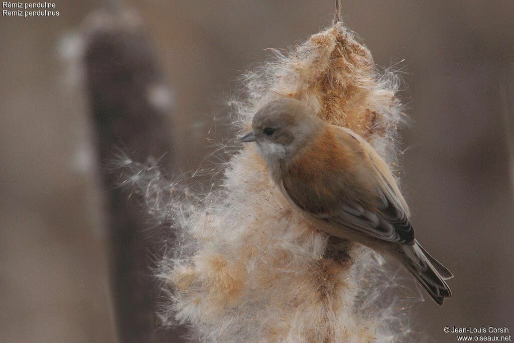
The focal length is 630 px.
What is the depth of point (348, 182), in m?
0.236
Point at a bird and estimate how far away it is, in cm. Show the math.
Position in the image: (342, 187)
Edge pixels: (260, 108), (450, 290)
Apparent size = sqrt((450 - 260)**2 + (290 - 108)**2) = 263 px
Physical size ~ 10.0 cm
Distance from the camera = focal length * physical size / apparent size = 630 * 10.0 / 263 = 24.0 cm
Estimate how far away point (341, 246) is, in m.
0.251
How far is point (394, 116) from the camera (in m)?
0.255
